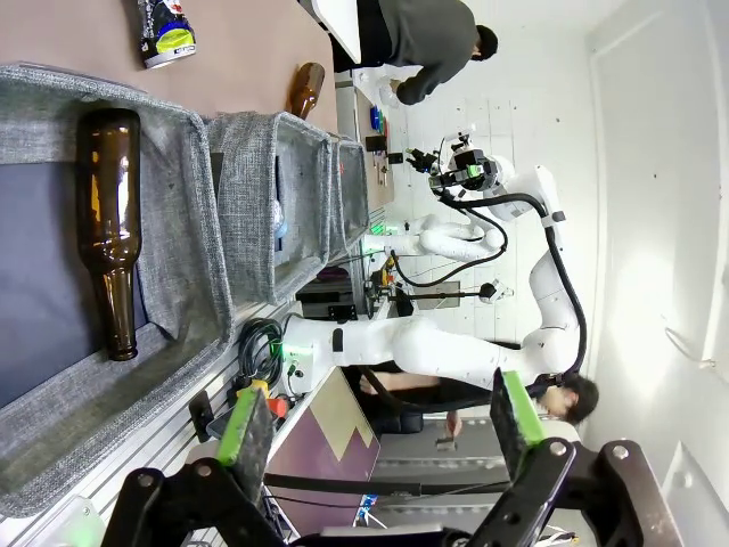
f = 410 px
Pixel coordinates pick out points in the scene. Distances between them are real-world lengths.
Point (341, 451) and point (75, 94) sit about 1.132 metres from each other.
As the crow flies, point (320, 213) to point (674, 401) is 2.807 metres.
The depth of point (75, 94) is 0.190 metres.
